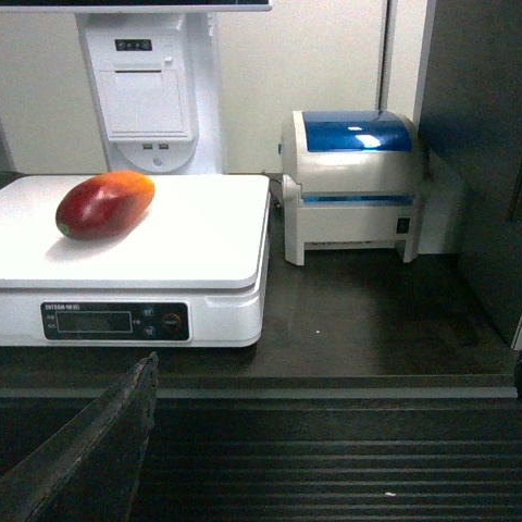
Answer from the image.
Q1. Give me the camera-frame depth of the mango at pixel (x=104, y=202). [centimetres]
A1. Approx. 40.6 centimetres

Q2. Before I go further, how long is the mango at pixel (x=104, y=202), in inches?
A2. Approx. 3.7 inches

